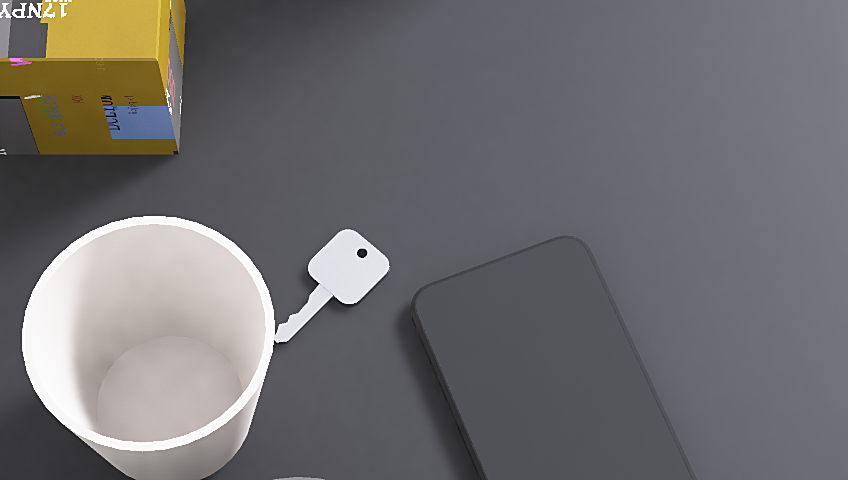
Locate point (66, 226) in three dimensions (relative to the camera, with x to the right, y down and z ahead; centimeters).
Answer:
(-13.5, -0.5, 91.5)

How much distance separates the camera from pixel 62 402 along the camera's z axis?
0.829 meters

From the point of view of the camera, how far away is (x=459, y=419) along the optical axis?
0.875 meters

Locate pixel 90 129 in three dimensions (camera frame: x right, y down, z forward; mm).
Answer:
(-125, -41, 907)

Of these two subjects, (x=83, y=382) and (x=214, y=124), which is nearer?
(x=83, y=382)

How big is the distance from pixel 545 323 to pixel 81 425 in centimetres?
17.5

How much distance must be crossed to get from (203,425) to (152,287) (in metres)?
0.055

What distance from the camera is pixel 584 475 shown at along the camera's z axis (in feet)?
2.841

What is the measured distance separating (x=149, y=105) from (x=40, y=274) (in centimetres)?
7.8

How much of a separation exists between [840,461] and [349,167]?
0.215 m

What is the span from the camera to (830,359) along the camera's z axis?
0.892m

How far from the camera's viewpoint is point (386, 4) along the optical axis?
95.3 centimetres

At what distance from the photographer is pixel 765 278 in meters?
0.905

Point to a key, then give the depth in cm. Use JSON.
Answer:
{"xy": [338, 279], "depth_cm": 90.2}

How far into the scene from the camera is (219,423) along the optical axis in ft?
2.631

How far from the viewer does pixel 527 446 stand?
2.856 feet

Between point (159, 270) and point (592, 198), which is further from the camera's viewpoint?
point (592, 198)
